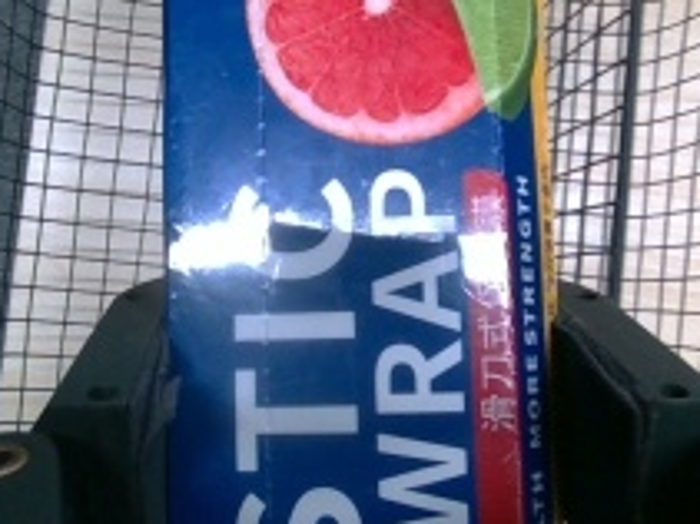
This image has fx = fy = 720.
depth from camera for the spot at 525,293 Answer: ~8.4 cm
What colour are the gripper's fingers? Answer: The gripper's fingers are black.
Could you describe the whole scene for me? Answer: A shiny printed box with large white lettering and a picture of cut citrus fruit stands out in the middle, between two dark gripper fingers. Behind it is a dark wire mesh, with a pale surface showing through the gaps.
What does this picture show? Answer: It shows a close-up of a blue plastic wrap box between a gripper's dark fingers, with wire mesh behind it.
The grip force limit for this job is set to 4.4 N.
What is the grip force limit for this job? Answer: The grip force limit is 4.4 N.
